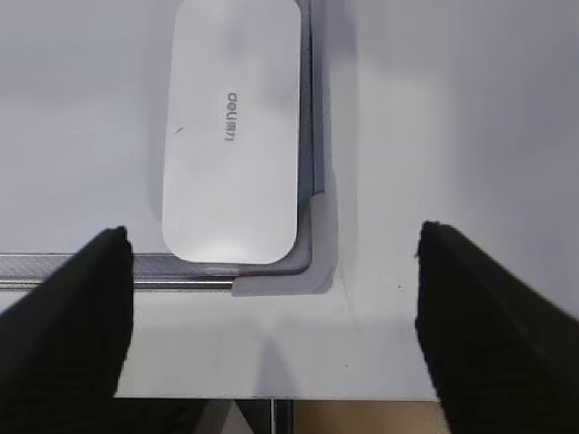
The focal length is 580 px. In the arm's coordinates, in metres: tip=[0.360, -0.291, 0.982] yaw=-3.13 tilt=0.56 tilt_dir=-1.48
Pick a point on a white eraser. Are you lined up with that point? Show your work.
White eraser: pixel (230, 125)
Where the gripper would land: (282, 240)
Gap right in the picture ~ -0.022 m
Gap up in the picture ~ 0.051 m
Picture right, in the arm's axes = (cos(yaw), sin(yaw)) = (cos(-3.13), sin(-3.13)) = (-1.000, -0.012)
Picture up, in the arm's axes = (-sin(yaw), cos(yaw)) = (0.012, -1.000)
Move = gap right * picture right + gap up * picture up = -0.022 * (-1.000, -0.012) + 0.051 * (0.012, -1.000) = (0.023, -0.051) m
New position = tip + move = (0.360, -0.291) + (0.023, -0.051) = (0.383, -0.342) m
Distance to move = sqrt(0.023**2 + (-0.051)**2) = 0.056 m
Lined up (within 0.02 m)? 0.056 >= 0.02, so no
